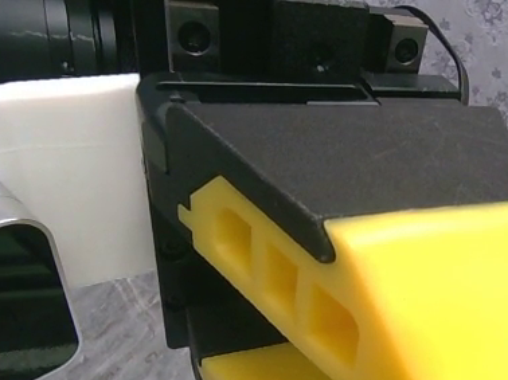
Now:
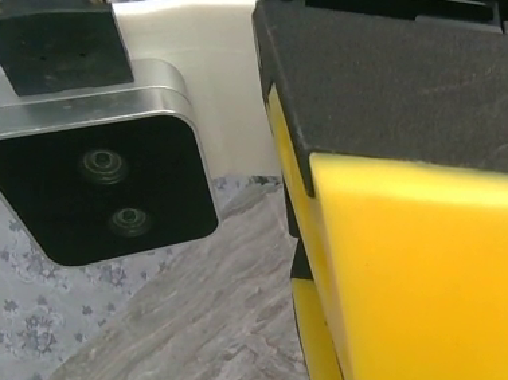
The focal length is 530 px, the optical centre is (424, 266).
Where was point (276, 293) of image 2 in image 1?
[105, 359]
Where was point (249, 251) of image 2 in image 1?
hidden
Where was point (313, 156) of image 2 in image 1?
moved
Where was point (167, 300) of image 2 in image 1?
out of view
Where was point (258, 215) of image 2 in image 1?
hidden
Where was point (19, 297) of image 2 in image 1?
out of view
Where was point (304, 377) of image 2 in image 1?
out of view
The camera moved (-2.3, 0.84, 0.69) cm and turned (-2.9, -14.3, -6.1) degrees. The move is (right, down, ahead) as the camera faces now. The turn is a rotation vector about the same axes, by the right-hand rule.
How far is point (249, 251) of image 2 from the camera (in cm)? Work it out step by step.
Match in image 1: hidden, so can't triangulate
Depth by eye ≈ 70.3 cm
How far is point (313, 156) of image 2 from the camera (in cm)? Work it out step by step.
Match in image 1: it moved, so can't triangulate
Depth by eye ≈ 6.1 cm
